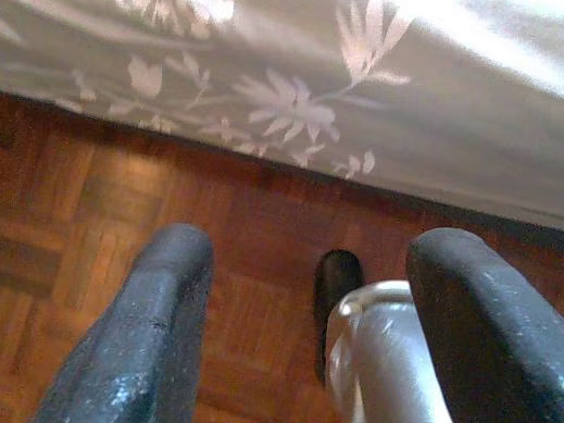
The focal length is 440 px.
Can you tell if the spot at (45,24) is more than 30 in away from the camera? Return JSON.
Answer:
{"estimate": false}
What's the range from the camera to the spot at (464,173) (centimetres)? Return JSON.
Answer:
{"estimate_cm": 34.7}
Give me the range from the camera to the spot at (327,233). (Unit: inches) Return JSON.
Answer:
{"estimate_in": 26.1}
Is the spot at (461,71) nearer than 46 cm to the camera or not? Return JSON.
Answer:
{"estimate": true}
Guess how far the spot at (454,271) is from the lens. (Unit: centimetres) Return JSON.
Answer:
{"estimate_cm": 8.2}
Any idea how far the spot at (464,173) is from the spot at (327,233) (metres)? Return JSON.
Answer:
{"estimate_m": 0.330}
